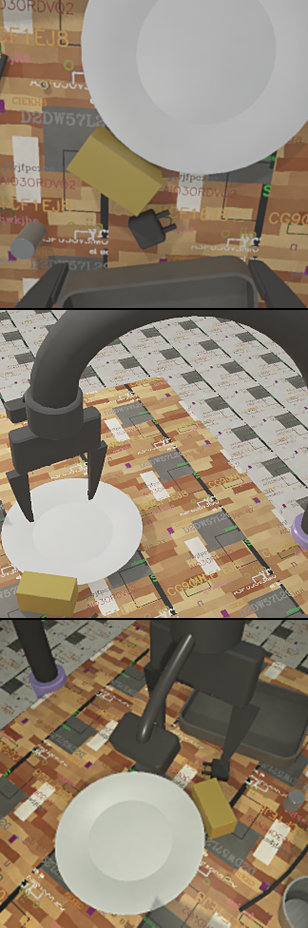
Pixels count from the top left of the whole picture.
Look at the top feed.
Length of the straight line joining the plate located at (x=208, y=40) and the surface at (x=132, y=23), in cm?
Answer: Roughly 8 cm
please estimate depth for the cylinder located at (x=28, y=241)
(in cm)
Answer: Roughly 33 cm
Which is further off, the block located at (x=116, y=171) or the charger located at (x=149, y=228)?
Answer: The charger
does the camera sit more than 22 cm from the nut located at (x=43, y=87)
(Y/N)
Answer: Y
Does the plate located at (x=208, y=40) sit beyond the 51 cm mark from the camera? (Y/N)
Answer: N
How far is the surface at (x=172, y=192) from me, looking through this camera, in cm?
Answer: Roughly 35 cm
